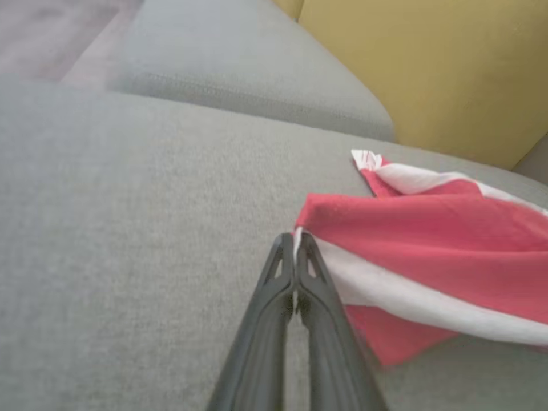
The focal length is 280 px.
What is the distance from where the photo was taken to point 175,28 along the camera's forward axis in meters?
0.534

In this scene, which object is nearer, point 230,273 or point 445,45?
point 230,273

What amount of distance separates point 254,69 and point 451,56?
38.9 cm

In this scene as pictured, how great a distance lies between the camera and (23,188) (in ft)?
0.501

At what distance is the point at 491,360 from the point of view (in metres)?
0.145

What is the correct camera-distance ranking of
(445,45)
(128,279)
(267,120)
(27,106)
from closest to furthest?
(128,279) < (27,106) < (267,120) < (445,45)

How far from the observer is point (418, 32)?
24.20 inches

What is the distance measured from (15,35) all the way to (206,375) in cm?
162.0

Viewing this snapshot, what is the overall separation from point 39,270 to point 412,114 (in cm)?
68.3

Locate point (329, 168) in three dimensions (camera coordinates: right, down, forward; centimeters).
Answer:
(5.0, -3.4, 25.4)

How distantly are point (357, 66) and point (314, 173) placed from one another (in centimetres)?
74.0

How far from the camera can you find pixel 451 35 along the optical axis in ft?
1.750

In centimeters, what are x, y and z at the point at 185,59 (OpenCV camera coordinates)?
(-13.9, -23.0, 45.3)

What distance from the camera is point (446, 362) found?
13.7cm

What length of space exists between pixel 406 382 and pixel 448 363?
0.032 meters

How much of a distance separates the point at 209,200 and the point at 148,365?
0.099 m

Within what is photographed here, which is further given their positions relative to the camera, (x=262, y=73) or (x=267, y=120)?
(x=262, y=73)

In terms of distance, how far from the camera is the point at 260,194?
0.198 m

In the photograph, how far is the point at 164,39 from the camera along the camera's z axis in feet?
1.597

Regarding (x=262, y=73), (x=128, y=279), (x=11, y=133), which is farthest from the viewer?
(x=262, y=73)

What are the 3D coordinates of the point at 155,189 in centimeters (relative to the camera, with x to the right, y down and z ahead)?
(-7.3, -1.0, 17.7)

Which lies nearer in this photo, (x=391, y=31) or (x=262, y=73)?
(x=262, y=73)

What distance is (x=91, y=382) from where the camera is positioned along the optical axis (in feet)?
0.322
